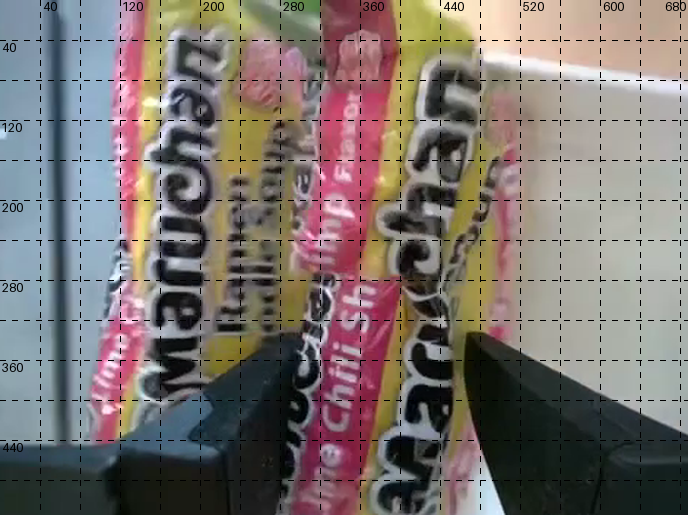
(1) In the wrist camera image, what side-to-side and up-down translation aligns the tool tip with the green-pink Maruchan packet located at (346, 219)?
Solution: Left 0.8 cm, up 3.5 cm
